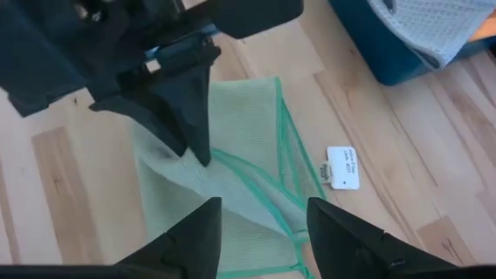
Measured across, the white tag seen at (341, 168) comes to 4.4 centimetres.
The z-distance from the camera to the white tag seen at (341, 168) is 31.9 centimetres.
